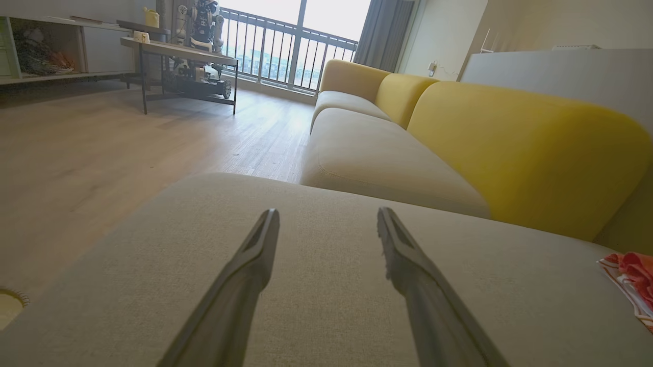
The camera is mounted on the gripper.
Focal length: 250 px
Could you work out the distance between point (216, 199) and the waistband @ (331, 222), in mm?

I don't see the waistband anywhere in the frame.

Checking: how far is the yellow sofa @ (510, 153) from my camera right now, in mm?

It's 762 millimeters away.

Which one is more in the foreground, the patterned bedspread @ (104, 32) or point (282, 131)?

This image doesn't seem to have a patterned bedspread in it.

